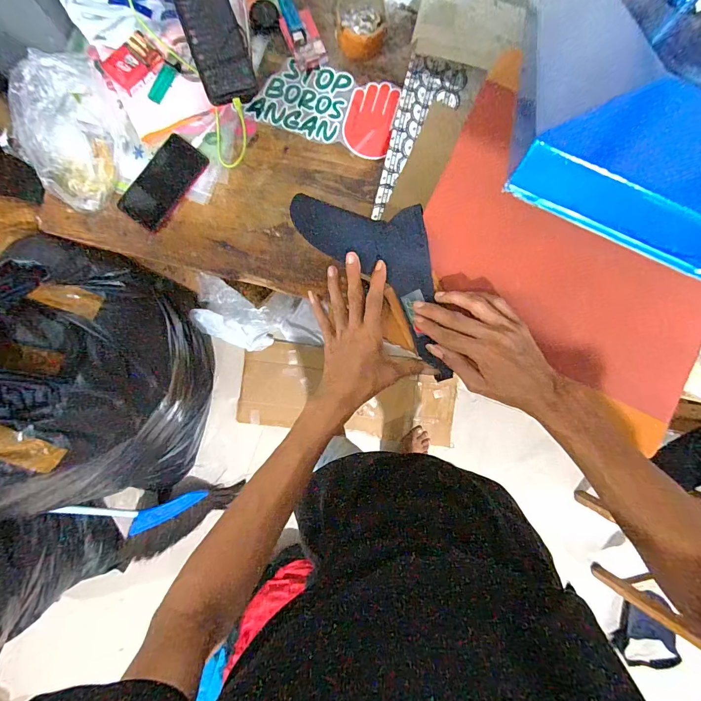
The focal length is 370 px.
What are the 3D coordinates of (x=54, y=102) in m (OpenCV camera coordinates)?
(-0.408, -0.341, 0.512)

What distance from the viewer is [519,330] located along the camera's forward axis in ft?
1.242

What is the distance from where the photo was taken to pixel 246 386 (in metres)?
1.304

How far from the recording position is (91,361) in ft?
2.116

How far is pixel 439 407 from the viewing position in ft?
4.422

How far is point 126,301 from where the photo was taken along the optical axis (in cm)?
69.3

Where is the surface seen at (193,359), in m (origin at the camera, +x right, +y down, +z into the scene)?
(-0.465, 0.027, 1.103)

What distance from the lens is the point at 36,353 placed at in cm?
57.6

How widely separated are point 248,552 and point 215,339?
107.4cm

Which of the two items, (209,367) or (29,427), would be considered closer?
(29,427)

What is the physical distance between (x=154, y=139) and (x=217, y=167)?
0.114m

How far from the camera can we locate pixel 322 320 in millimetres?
458

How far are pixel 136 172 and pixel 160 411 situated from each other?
504mm

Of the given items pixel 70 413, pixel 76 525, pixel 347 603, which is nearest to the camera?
pixel 347 603

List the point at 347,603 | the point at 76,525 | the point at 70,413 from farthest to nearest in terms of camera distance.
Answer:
the point at 76,525 > the point at 70,413 > the point at 347,603

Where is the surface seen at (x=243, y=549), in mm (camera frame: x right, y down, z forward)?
(-96, 178, 332)

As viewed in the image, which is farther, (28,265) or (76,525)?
(76,525)

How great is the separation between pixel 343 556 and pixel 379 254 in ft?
1.143

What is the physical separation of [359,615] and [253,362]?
100.3 centimetres

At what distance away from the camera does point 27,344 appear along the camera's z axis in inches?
22.25

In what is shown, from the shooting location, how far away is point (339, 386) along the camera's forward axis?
0.408 metres

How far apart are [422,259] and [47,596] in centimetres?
142.6
